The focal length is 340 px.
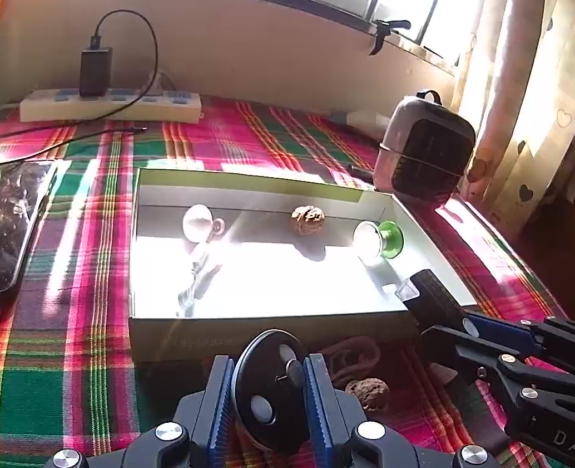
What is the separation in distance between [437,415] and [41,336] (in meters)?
0.247

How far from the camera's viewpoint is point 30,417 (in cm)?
11.2

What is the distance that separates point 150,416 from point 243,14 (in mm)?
579

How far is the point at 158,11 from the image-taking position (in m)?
0.438

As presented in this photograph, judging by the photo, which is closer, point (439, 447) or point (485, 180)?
point (439, 447)

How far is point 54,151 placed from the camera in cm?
29.8

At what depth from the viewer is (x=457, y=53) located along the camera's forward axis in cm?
66.6

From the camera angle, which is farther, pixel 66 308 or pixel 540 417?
pixel 66 308

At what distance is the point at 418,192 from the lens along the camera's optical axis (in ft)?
1.341

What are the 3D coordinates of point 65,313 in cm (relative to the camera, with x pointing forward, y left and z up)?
(16.6, 12.9, -4.3)

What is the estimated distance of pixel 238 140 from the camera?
1.419 ft

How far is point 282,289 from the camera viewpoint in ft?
0.765

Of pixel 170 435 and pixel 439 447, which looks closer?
pixel 170 435

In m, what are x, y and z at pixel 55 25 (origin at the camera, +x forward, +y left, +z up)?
(0.375, 0.351, 0.347)

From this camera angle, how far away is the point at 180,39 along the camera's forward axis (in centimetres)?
48.1

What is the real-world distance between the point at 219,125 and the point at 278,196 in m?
0.225

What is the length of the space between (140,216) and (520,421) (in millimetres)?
269

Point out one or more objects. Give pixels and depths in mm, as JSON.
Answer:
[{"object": "black disc", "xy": [271, 390], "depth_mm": 103}]
